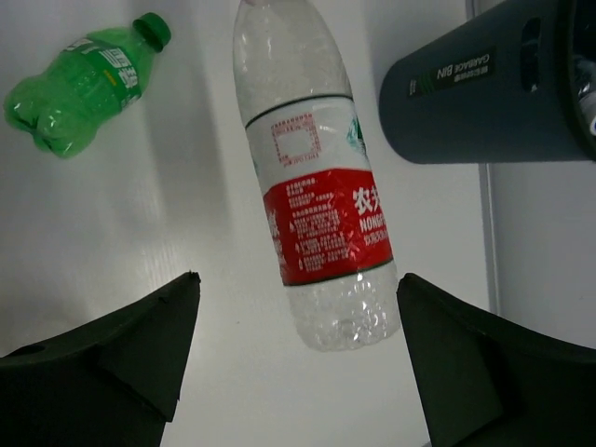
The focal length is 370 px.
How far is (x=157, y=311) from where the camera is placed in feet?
0.347

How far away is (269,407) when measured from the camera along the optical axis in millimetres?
452

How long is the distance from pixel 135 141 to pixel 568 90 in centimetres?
38.9

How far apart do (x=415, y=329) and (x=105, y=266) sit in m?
0.323

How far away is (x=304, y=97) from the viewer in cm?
18.5

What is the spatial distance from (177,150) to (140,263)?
121 millimetres

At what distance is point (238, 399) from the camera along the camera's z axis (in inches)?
16.95

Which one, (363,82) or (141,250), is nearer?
(141,250)

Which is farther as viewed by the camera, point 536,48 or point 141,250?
point 141,250

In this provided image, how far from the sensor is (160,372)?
107 millimetres

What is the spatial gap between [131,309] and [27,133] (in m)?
0.304

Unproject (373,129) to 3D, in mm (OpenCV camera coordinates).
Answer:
(95, -135, 503)

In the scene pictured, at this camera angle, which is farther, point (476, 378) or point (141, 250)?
point (141, 250)

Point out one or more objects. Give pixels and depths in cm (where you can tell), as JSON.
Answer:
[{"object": "red-white label", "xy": [317, 186]}, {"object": "dark grey bin", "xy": [475, 84], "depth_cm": 36.8}, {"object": "green bottle", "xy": [79, 84], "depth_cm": 28.6}]

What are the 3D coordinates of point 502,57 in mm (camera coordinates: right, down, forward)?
(185, -160, 339)

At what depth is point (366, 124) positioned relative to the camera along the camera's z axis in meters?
0.497

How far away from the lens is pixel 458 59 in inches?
15.27

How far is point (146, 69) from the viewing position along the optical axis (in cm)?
33.1
